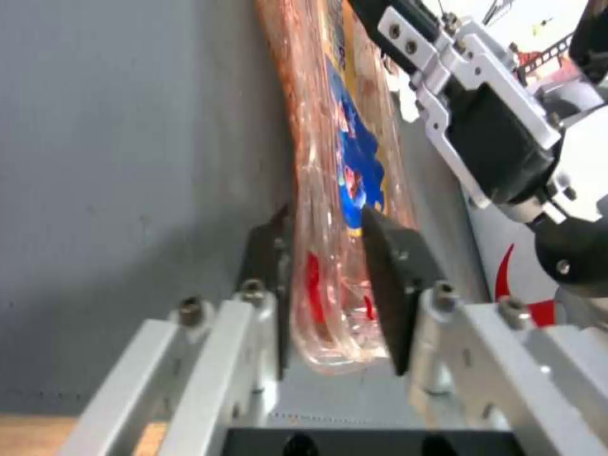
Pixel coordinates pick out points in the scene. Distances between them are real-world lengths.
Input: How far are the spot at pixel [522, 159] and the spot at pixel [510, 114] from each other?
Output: 0.016 m or so.
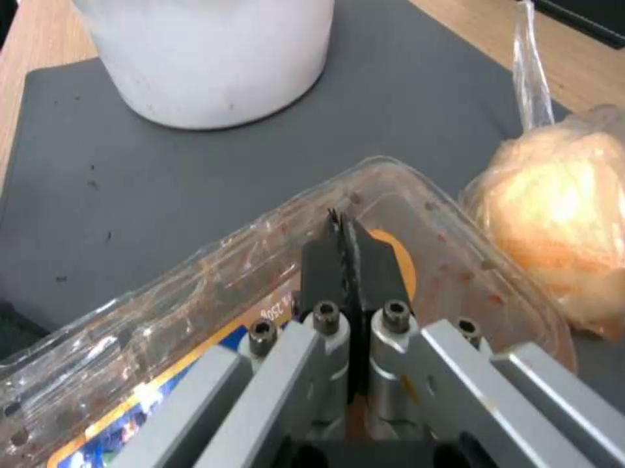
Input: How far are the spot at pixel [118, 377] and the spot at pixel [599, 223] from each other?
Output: 0.204 m or so.
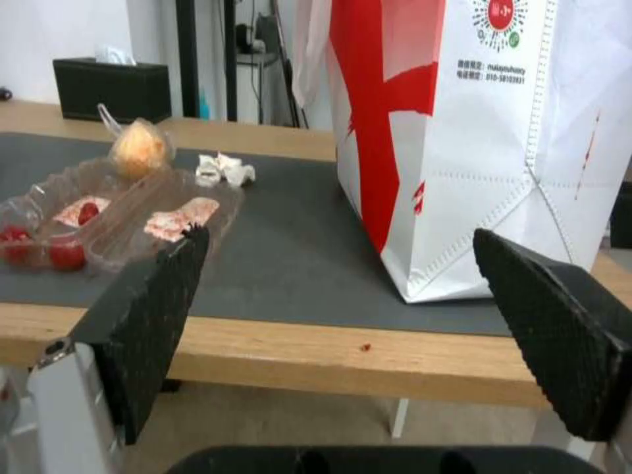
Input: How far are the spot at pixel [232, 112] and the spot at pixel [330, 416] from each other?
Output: 1.101 m or so.
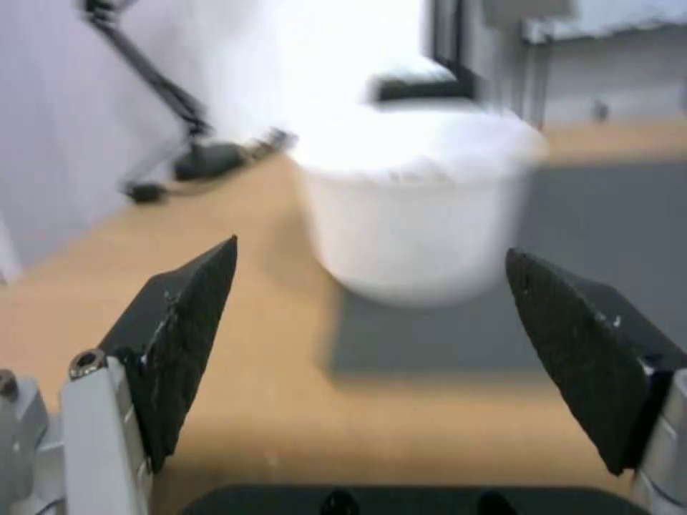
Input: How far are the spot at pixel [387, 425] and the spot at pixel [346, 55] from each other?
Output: 0.691 m or so.
